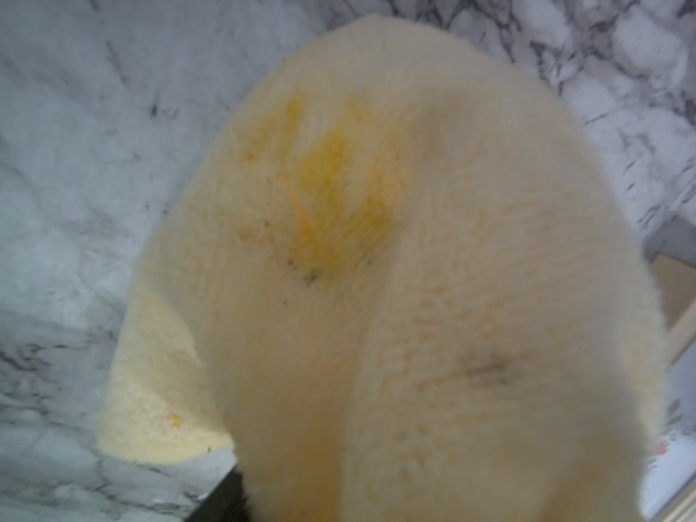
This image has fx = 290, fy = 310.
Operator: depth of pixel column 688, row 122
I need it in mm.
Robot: 96 millimeters.
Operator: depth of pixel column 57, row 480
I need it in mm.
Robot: 142 millimeters.
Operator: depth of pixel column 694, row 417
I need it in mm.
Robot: 145 millimeters.
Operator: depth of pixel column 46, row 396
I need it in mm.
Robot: 125 millimeters.
